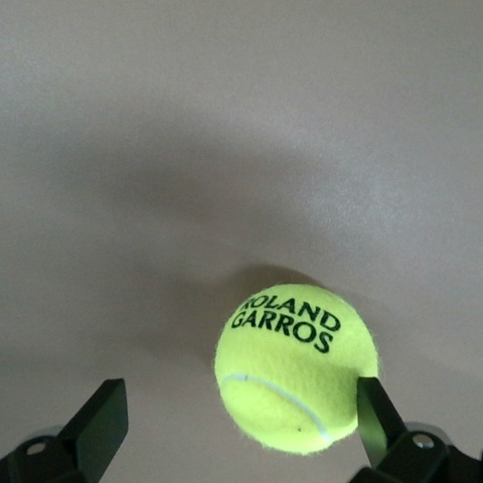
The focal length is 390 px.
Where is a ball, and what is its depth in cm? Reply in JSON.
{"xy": [296, 367], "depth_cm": 13.8}
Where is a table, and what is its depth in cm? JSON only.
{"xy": [265, 132], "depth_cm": 16.7}
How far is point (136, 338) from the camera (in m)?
0.180
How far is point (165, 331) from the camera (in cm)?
18.0
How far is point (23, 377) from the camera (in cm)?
18.2
